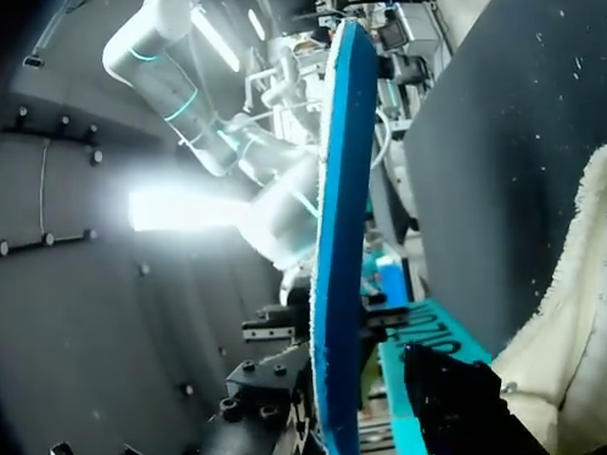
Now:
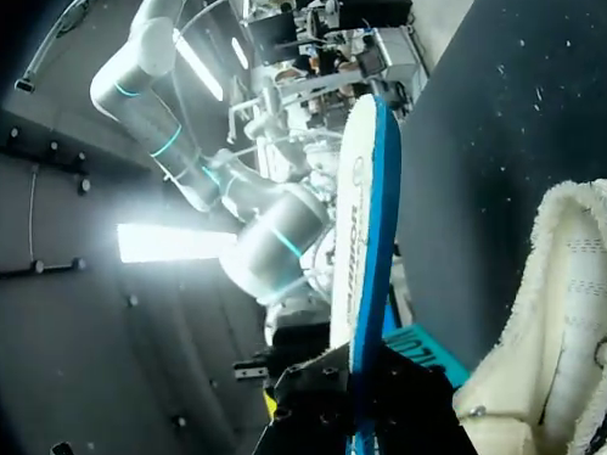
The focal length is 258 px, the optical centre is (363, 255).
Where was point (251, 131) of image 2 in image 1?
[268, 100]
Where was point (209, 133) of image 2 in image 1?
[225, 101]
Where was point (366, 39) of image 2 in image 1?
[388, 13]
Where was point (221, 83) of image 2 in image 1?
[238, 54]
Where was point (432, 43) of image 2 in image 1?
[456, 20]
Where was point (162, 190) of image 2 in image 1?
[176, 159]
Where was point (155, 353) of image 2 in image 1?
[164, 321]
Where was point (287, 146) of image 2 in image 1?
[305, 115]
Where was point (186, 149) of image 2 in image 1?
[202, 112]
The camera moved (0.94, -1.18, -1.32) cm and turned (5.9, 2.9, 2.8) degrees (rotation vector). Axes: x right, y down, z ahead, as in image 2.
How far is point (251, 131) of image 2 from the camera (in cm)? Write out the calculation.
In image 1: (268, 100)
Lens distortion: too large to triangulate
Depth ≈ 120.6 cm
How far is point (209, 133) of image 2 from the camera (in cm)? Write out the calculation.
In image 1: (225, 101)
Lens distortion: too large to triangulate
Depth ≈ 415.7 cm
